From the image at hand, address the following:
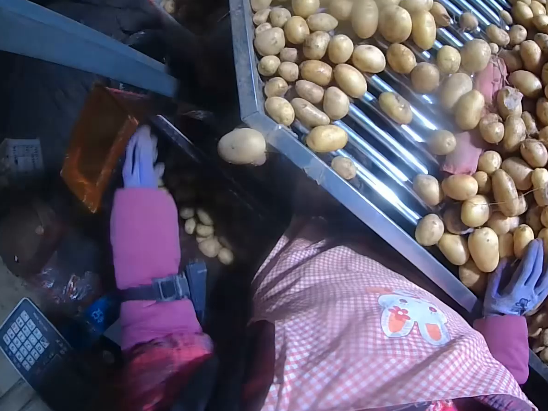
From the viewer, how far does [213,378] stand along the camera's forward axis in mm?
191

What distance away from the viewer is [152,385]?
0.184 m

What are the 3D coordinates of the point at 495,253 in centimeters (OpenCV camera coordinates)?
(31.9, 7.6, 31.9)

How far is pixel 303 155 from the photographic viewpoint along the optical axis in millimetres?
362

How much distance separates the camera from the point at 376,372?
14.8 centimetres

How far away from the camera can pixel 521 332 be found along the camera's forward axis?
263 millimetres

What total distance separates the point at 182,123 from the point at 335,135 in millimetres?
516

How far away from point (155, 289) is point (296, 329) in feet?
0.684

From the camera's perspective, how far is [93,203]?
0.740 m

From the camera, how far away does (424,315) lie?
0.218 m

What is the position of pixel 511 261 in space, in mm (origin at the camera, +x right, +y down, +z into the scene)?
(374, 96, 330)

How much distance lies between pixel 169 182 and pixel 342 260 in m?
0.588

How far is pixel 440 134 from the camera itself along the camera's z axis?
0.343 metres

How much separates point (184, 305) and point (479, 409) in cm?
34.0

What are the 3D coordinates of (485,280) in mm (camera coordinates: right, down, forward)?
(327, 124, 345)

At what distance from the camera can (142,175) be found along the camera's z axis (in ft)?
1.111
